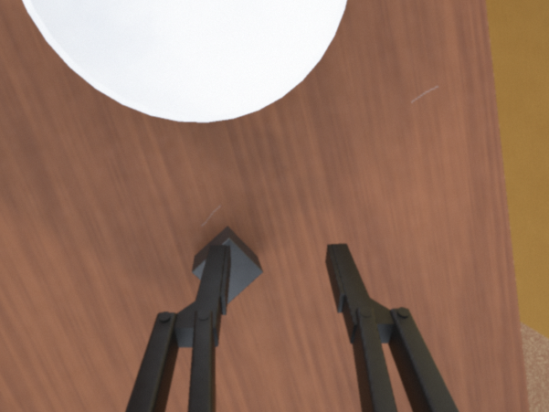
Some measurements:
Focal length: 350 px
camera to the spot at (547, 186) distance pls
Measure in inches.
Depth: 24.0 inches.
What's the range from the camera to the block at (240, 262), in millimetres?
The camera is 197 millimetres from the block at (240, 262).
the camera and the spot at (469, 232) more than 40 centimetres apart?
No.
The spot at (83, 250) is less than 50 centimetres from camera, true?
Yes.
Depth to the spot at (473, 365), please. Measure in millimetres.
That's 275 millimetres.
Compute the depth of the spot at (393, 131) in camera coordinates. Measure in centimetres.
I'd estimate 22.8 centimetres.
